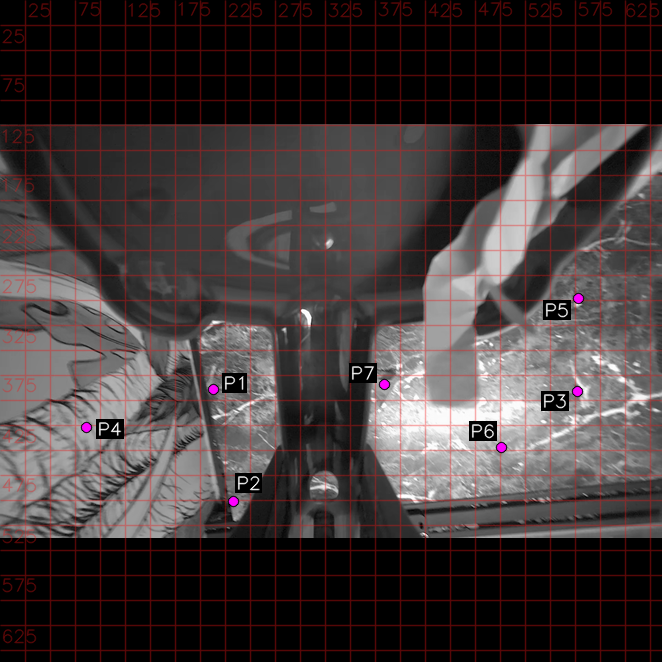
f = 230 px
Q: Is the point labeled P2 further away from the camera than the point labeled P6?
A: Yes.
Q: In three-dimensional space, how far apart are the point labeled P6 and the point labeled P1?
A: 514 mm.
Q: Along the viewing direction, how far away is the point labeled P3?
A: 353 mm.
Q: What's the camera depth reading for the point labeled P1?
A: 455 mm.
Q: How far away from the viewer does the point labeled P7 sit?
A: 399 mm.
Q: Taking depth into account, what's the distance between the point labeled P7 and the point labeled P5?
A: 315 mm.
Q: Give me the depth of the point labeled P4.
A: 308 mm.
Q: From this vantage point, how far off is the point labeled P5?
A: 350 mm.
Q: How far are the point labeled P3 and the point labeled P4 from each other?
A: 704 mm.
